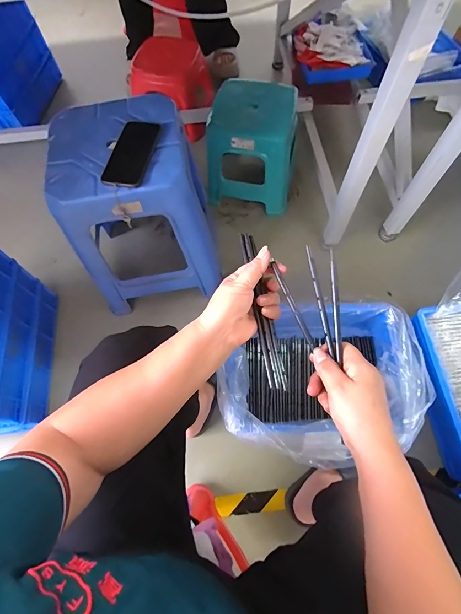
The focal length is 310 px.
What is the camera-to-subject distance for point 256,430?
68.7 cm

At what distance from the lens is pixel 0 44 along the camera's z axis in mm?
1089

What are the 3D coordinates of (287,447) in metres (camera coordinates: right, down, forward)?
(0.125, 0.308, 0.686)

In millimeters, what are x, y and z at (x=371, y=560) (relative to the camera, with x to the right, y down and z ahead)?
(133, 239, 294)

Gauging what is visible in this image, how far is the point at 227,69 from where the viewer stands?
1.325m

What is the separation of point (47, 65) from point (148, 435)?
1602 mm

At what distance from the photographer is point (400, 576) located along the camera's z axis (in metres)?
0.267

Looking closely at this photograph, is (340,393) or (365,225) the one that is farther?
(365,225)

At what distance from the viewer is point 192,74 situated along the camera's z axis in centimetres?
108.8

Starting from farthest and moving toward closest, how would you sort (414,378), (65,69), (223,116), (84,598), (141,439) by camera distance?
(65,69)
(223,116)
(414,378)
(141,439)
(84,598)

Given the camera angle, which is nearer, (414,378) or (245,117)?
(414,378)

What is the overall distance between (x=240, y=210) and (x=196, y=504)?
0.888 m

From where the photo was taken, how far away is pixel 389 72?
0.546m

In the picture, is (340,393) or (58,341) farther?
(58,341)

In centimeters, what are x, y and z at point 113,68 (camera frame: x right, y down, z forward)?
(-55.0, -112.3, 146.7)

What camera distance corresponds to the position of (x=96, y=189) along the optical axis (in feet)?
1.965

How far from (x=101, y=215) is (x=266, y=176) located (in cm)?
53.9

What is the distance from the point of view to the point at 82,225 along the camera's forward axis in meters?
0.629

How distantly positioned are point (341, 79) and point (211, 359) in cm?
118.6

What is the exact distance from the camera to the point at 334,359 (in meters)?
0.363

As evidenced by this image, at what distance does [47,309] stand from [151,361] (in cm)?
70.1

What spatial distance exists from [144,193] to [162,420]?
1.418 ft

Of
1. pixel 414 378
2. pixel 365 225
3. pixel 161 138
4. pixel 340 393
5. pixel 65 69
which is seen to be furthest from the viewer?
pixel 65 69
